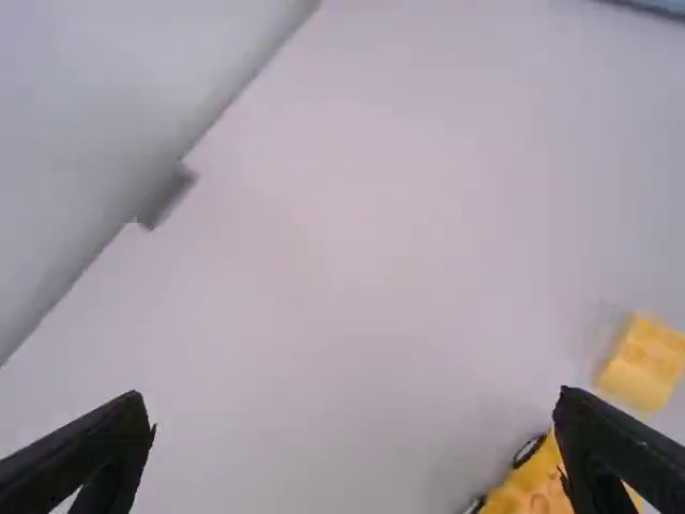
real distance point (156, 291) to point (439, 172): 249 millimetres
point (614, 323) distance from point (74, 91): 416 millimetres
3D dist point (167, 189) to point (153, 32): 129 millimetres
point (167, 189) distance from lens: 384 millimetres
